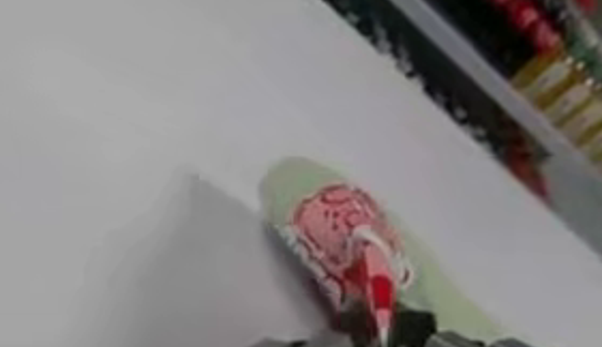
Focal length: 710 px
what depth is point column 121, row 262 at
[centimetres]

~20.9 centimetres

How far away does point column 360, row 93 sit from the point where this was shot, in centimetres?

~46.4 centimetres

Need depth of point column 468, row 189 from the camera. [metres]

~0.513 metres

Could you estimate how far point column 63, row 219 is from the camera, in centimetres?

~20.4 centimetres

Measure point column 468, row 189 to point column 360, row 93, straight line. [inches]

~4.6 inches

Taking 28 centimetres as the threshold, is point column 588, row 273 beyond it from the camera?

yes

